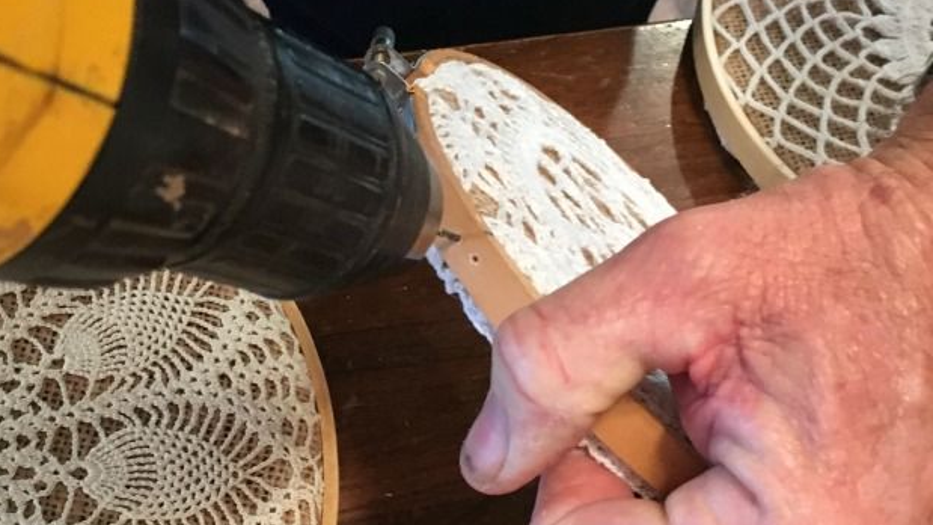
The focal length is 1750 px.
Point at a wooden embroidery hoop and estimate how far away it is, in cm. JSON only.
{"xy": [519, 291], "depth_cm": 39.9}
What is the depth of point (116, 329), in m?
0.497
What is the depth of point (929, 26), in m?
0.561
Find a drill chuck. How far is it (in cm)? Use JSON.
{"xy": [234, 150], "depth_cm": 31.3}
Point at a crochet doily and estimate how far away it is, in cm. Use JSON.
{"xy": [540, 195], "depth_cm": 44.6}
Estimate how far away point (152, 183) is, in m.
0.305
